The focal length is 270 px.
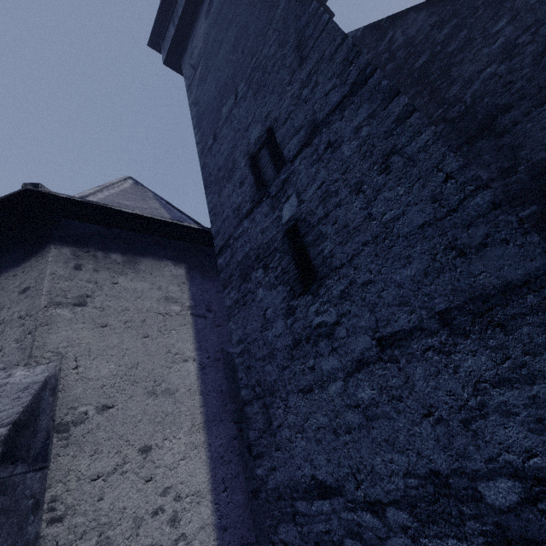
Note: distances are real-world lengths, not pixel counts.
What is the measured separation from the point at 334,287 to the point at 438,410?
4.09 feet

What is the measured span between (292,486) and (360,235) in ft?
8.52

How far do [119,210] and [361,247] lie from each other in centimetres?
370

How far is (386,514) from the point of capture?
6.66 ft

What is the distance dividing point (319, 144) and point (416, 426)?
283cm

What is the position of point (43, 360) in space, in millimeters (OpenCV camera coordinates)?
(-2754, 1047, 3270)

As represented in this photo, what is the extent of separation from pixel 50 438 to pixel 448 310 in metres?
4.03

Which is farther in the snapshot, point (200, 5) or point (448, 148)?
point (200, 5)

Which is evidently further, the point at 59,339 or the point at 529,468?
the point at 59,339

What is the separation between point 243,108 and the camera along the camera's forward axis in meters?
4.63

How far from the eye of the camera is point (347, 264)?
258cm

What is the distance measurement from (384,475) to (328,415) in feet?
1.99

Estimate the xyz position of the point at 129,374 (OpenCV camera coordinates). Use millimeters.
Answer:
(-1958, 1389, 3719)

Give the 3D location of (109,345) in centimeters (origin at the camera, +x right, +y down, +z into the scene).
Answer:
(-225, 99, 377)

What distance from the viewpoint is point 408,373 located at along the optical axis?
2.04m

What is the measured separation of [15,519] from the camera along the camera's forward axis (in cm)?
227

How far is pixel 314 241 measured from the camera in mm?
2955

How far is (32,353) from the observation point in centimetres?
325

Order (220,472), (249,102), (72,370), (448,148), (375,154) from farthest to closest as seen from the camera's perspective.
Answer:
(249,102), (220,472), (72,370), (375,154), (448,148)

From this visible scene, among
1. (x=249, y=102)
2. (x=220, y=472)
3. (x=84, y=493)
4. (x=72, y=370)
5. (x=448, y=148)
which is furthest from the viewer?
(x=249, y=102)

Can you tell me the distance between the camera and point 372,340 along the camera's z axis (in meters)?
2.29

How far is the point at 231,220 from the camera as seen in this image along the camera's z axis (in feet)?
14.7

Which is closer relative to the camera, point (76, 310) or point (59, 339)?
point (59, 339)
